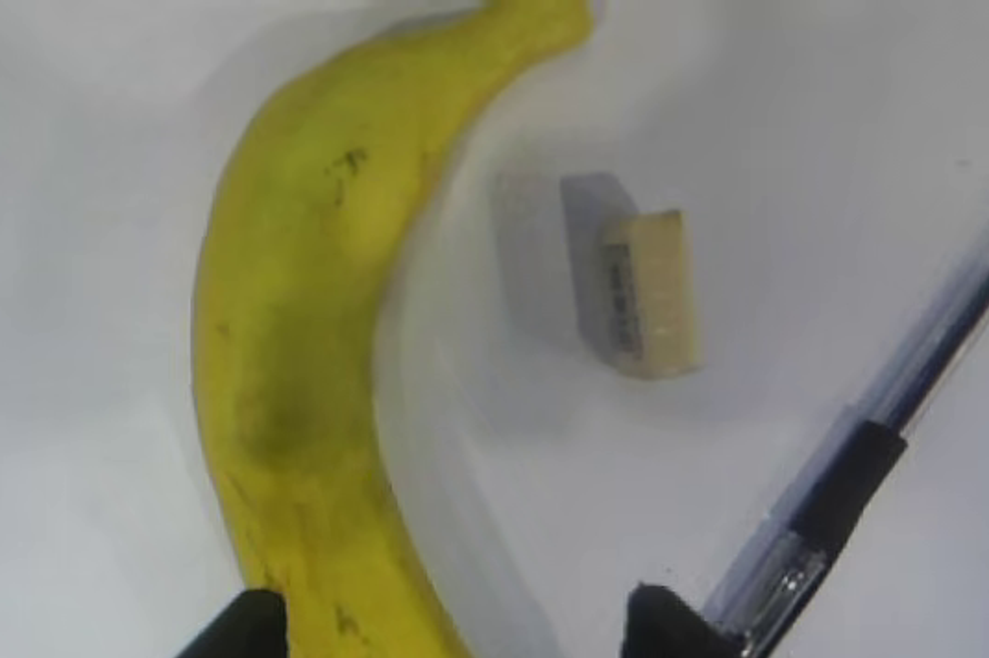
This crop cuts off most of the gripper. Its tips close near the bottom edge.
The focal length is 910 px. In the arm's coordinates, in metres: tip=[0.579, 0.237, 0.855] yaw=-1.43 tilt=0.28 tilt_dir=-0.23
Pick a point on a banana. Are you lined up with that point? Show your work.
Banana: at (337, 165)
Spot straight below the gripper: (423, 553)
Error right in the image ≈ -0.016 m
Error up in the image ≈ 0.070 m
Image right, in the arm's axes = (cos(yaw), sin(yaw)) = (cos(-1.43), sin(-1.43)) = (0.140, -0.990)
Image up, in the arm's axes = (-sin(yaw), cos(yaw)) = (0.990, 0.140)
Move = error right × image right + error up × image up = -0.016 × (0.140, -0.990) + 0.070 × (0.990, 0.140) = (0.067, 0.026) m
Target = tip + move = (0.579, 0.237) + (0.067, 0.026) = (0.646, 0.263) m
Distance to move = √(0.067² + 0.026²) = 0.072 m
Lined up (within 0.02 m)? 0.072 ≥ 0.02, so no
